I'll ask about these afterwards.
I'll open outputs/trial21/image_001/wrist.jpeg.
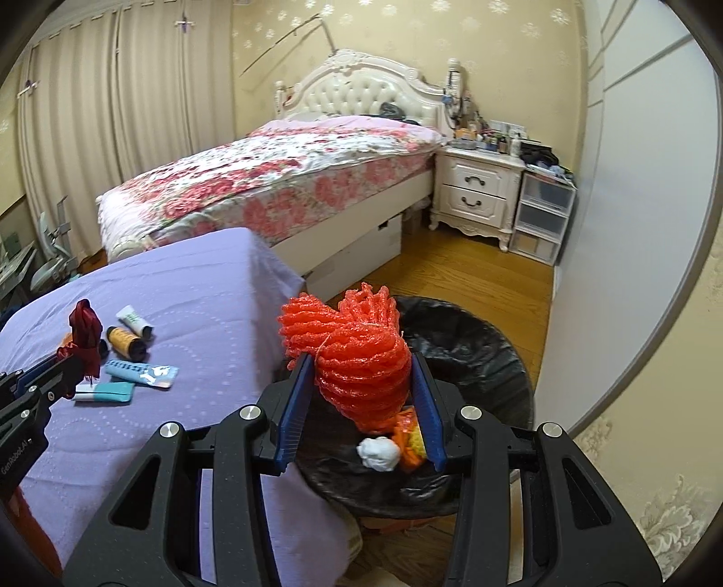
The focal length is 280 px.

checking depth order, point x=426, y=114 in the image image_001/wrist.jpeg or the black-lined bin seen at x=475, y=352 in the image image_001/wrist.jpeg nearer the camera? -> The closer one is the black-lined bin seen at x=475, y=352 in the image image_001/wrist.jpeg.
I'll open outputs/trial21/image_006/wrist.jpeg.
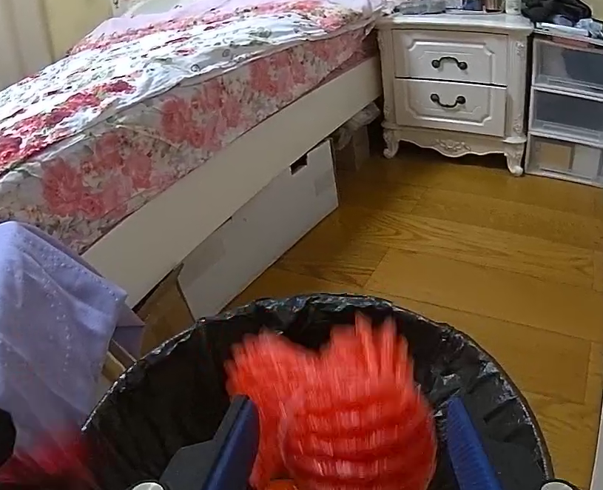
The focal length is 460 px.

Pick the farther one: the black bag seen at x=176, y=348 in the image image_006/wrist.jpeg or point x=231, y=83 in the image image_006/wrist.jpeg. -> Point x=231, y=83 in the image image_006/wrist.jpeg.
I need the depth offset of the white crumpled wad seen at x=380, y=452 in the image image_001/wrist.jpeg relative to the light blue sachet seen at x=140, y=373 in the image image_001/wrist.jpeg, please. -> Depth difference is 103 mm.
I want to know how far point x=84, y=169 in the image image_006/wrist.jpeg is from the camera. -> Roughly 716 mm.
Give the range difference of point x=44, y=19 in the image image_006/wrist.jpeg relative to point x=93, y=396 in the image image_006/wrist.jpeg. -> Roughly 2229 mm farther from the camera.
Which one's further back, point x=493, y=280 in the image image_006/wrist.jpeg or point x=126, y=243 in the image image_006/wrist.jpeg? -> Point x=493, y=280 in the image image_006/wrist.jpeg, by depth.
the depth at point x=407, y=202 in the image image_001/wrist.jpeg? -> That's 1466 mm.
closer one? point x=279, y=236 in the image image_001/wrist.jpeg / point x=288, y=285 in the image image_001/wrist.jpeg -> That would be point x=288, y=285 in the image image_001/wrist.jpeg.
